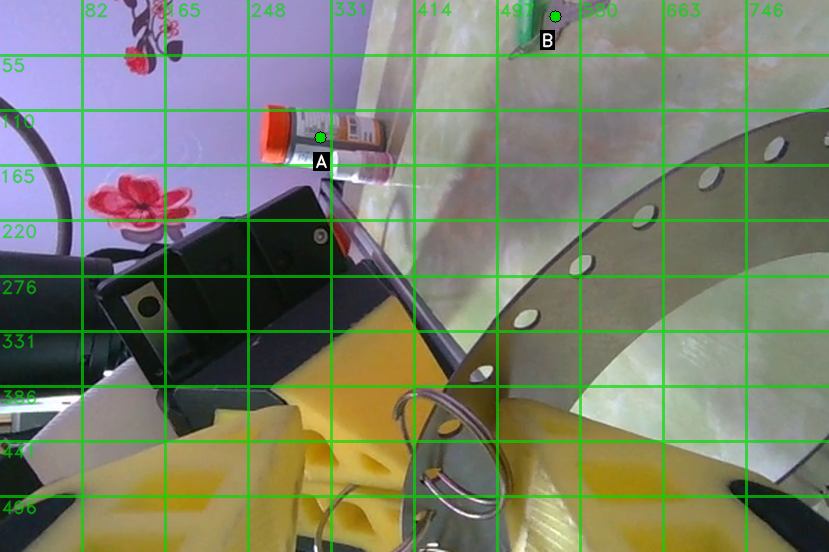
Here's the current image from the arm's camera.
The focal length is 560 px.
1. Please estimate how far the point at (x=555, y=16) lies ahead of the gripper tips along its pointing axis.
Along the gripper's pointing direction, the point at (x=555, y=16) lies ahead of the fingertips by 238 millimetres.
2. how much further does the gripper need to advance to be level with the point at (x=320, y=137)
The axial distance from the jaws to the point at (x=320, y=137) is 406 millimetres.
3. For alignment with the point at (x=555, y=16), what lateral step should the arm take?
The off-center distance of the point at (x=555, y=16) from the gripper centerline is 85 millimetres to the right.
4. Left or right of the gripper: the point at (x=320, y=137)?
Measured against the claw, the point at (x=320, y=137) lies left.
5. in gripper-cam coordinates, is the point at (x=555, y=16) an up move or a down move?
To line up on the point at (x=555, y=16), the camera view shows the gripper should go up.
